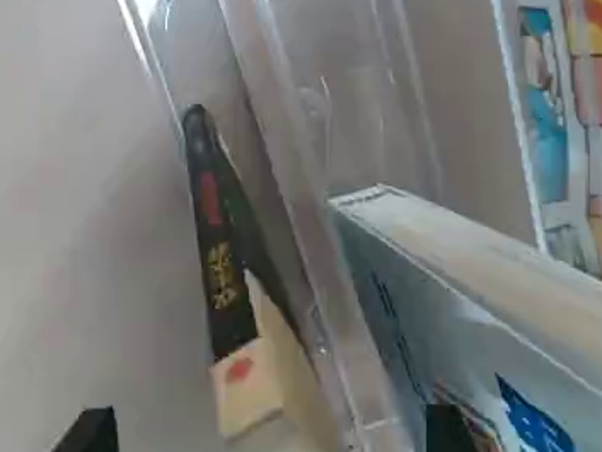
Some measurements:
hey which is further back, the point at 181,430 or the point at 138,12
(A) the point at 138,12
(B) the point at 181,430
B
For this image, determine the depth of the point at 495,348.
(A) 9.1 inches
(B) 5.9 inches
B
What's the z-distance of the point at 357,352 from the camera?
(A) 24.1 inches
(B) 8.7 inches
(C) 40.0 inches
(D) 14.5 inches
D
Looking at this photo, what's the depth of the rack near 311,116?
(A) 8.5 inches
(B) 5.7 inches
(C) 12.6 inches
(D) 3.8 inches
C
